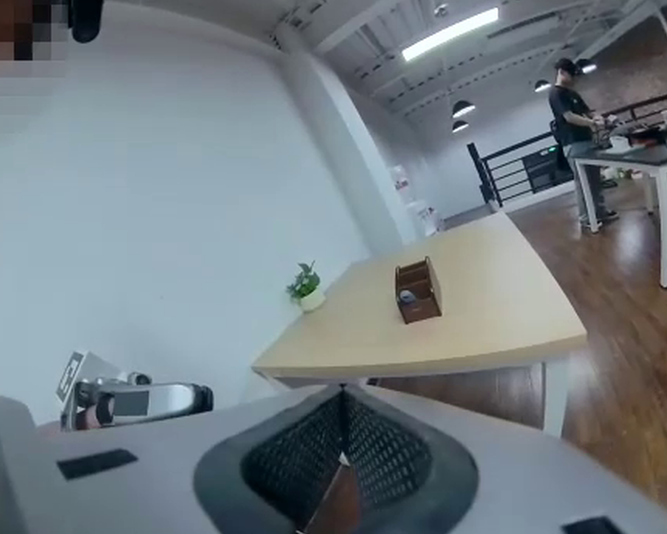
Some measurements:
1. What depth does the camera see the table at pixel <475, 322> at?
0.46 meters
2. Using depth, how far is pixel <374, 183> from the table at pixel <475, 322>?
1.55 meters
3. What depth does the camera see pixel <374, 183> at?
1.79 meters
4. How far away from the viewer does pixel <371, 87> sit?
3.12 meters
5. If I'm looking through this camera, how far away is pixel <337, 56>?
2.35 meters
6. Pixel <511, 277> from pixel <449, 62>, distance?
4.80 meters
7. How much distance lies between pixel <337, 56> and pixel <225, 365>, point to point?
3.39 meters
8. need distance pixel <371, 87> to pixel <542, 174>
3.97 meters
